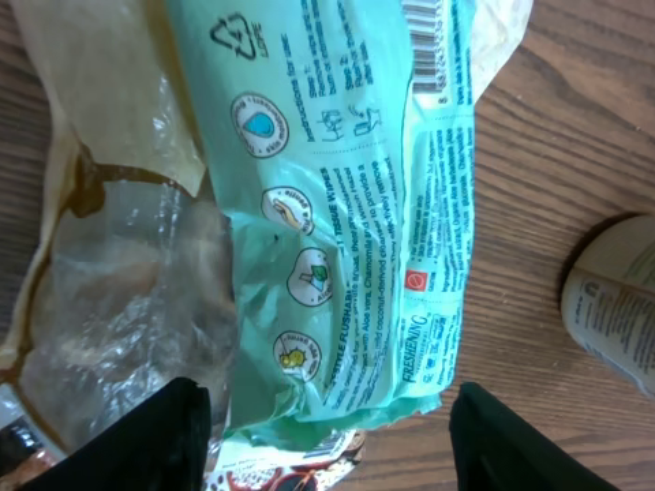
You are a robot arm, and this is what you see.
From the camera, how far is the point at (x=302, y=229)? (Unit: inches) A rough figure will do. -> 4 in
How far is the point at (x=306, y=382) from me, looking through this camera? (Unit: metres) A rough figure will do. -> 0.10 m
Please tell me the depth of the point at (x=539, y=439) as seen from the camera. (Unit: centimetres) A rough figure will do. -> 7 cm
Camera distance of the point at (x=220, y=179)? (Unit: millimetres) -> 100 mm
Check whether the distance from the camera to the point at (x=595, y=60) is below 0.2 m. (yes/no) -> yes
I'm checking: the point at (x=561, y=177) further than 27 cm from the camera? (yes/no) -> no
